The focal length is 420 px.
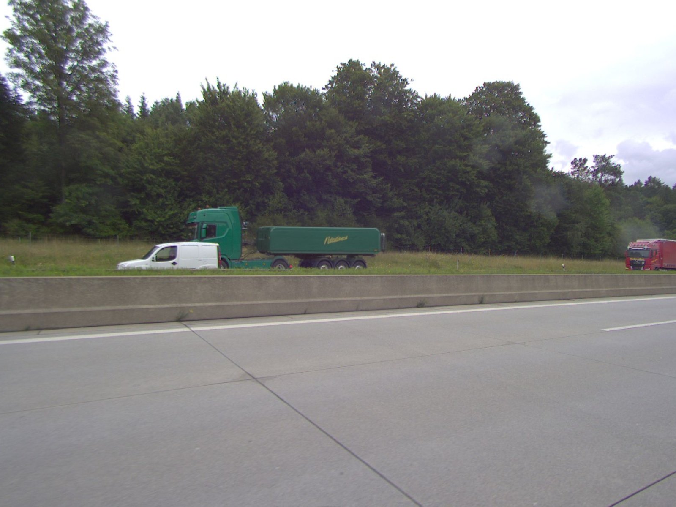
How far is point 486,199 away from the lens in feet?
215

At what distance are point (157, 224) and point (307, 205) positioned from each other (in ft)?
55.6

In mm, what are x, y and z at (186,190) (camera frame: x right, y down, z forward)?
(-16612, -6664, 45366)

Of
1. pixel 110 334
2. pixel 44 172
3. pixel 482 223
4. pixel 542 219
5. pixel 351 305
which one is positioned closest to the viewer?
pixel 110 334

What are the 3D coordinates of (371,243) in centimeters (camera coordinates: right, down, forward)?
(221, -62, 2788)

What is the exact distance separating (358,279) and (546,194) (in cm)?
6369

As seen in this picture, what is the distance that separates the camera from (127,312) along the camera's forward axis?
8805 millimetres

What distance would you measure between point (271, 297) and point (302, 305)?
90cm

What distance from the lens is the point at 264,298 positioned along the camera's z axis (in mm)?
10445

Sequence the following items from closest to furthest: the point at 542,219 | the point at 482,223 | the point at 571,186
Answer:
the point at 482,223 < the point at 542,219 < the point at 571,186

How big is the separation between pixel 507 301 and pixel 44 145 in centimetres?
4986

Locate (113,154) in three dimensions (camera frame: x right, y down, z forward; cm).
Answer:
(-2456, -1045, 4526)

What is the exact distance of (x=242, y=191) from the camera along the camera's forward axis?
4625cm

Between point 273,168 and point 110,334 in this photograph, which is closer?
point 110,334

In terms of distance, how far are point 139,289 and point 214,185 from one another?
38050 mm

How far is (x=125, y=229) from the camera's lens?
137 ft

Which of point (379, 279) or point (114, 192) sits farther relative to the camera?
point (114, 192)

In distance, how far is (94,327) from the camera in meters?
7.66

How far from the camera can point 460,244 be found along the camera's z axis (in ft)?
198

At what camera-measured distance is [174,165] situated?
140 ft

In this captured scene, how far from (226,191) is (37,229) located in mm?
17762

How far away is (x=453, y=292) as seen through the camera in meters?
14.0

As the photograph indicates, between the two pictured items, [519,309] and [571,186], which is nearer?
[519,309]
